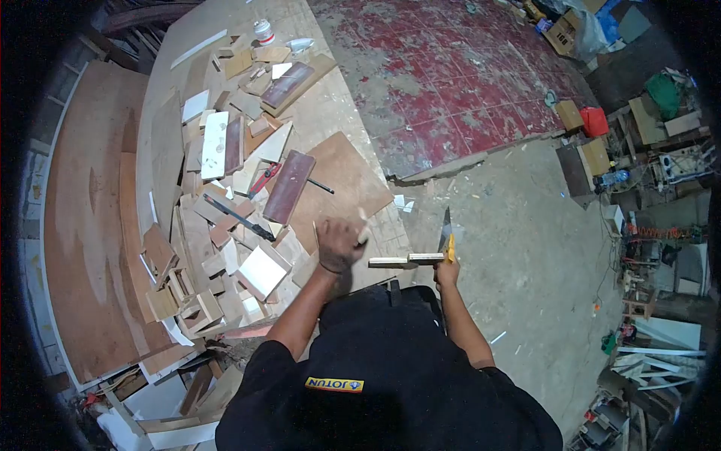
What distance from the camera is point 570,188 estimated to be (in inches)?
59.54

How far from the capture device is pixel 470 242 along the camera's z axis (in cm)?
146.1

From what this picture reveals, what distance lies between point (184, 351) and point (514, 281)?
8.165ft

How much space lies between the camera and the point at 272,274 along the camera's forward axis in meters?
0.680

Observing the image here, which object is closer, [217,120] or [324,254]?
[324,254]

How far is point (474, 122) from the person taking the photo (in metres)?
1.339

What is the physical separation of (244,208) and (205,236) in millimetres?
192

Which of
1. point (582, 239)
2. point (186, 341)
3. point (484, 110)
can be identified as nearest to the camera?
point (186, 341)

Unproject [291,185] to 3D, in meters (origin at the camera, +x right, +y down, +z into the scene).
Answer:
(-0.259, -0.152, 0.687)

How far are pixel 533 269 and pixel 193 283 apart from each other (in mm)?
2126

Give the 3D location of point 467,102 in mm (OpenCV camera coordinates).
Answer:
(662, -922, 1339)

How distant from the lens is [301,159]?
0.687 m

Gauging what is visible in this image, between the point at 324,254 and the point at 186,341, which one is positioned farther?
the point at 186,341

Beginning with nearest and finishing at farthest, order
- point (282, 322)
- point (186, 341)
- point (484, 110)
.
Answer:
point (282, 322), point (186, 341), point (484, 110)

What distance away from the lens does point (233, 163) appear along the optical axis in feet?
2.194

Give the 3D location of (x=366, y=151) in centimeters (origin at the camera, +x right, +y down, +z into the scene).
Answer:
(-2.2, -27.0, 73.2)

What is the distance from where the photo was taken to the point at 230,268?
67.5 cm

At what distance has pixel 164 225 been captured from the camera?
624 mm

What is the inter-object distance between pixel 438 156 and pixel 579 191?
155.7 cm

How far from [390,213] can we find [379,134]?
2.702 feet

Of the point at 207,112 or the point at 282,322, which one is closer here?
the point at 282,322

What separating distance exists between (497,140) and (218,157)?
162.5 cm

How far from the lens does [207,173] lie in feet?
2.150
